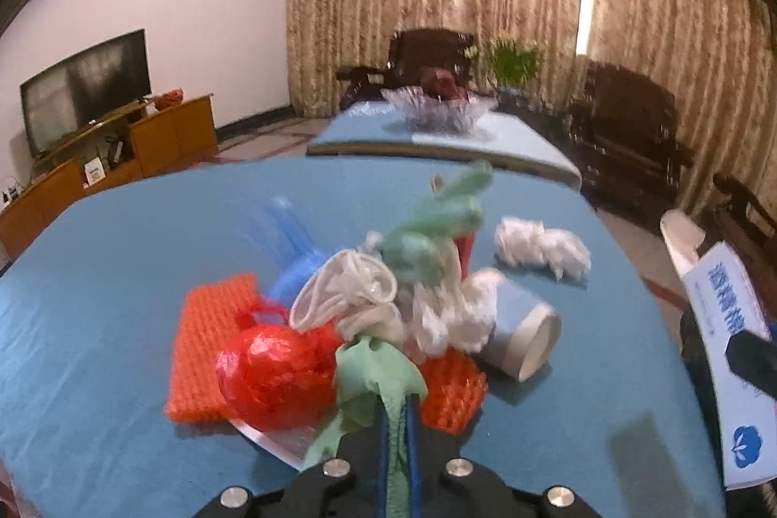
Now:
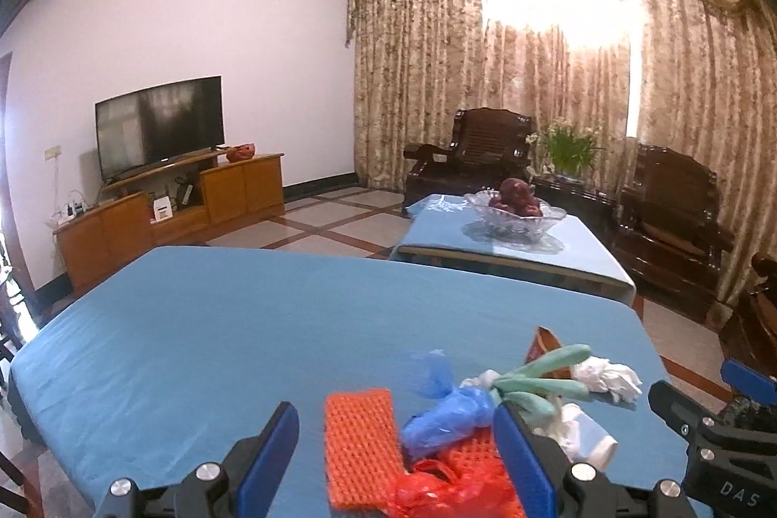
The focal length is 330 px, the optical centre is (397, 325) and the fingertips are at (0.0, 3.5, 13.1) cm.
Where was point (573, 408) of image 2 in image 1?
[492, 275]
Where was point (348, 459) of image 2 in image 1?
[194, 357]
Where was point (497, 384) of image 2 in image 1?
[380, 246]
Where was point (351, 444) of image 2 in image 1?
[201, 339]
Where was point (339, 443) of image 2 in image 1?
[188, 340]
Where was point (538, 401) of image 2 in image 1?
[410, 238]
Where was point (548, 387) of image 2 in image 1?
[430, 224]
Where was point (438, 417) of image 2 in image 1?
[283, 283]
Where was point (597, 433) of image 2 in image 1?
[526, 303]
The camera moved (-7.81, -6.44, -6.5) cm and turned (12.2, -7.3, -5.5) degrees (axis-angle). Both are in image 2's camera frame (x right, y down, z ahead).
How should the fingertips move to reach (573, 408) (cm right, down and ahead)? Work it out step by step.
Same point in image 1: (492, 275)
Lens distortion: too large to triangulate
Depth by eye ~ 29.7 cm
Right of the camera ~ 18.2 cm
Down from the camera ~ 8.5 cm
From the fingertips = (right, down, depth) - fingertips = (18.2, 8.5, 29.7) - (0.0, 3.5, 13.1) = (18.2, 5.0, 16.6) cm
Between the fingers? no
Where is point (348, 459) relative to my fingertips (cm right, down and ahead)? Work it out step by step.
Same point in image 1: (194, 357)
Lens distortion: too large to triangulate
Depth by eye ~ 27.4 cm
Right of the camera ~ -4.3 cm
Down from the camera ~ 11.9 cm
From the fingertips = (right, down, depth) - fingertips = (-4.3, 11.9, 27.4) - (0.0, 3.5, 13.1) = (-4.3, 8.4, 14.3) cm
Between the fingers? no
